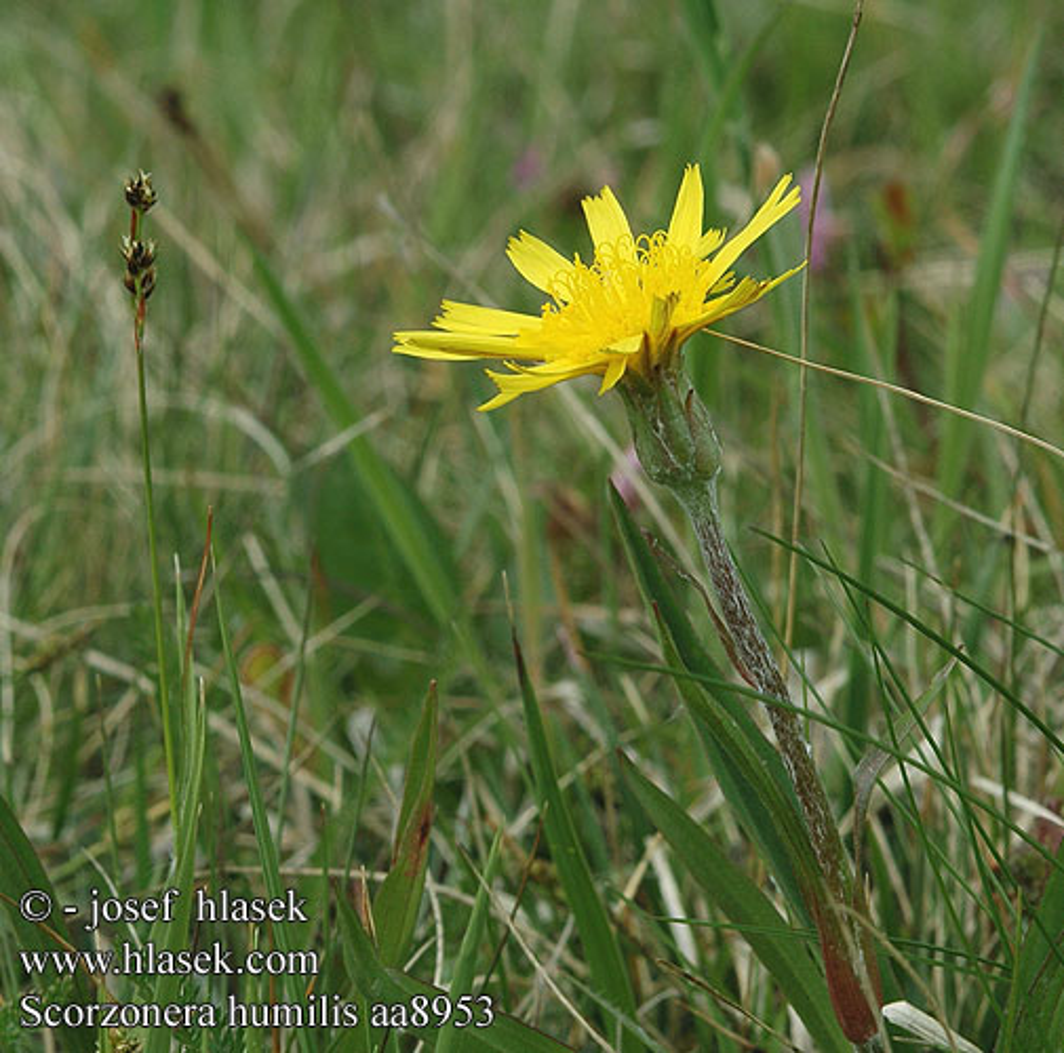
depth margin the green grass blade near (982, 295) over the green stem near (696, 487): 0.098 m
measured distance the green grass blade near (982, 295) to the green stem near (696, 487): 0.115 m
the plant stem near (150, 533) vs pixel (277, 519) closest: the plant stem near (150, 533)
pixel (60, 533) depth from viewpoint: 0.384 m
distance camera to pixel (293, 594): 0.362 m
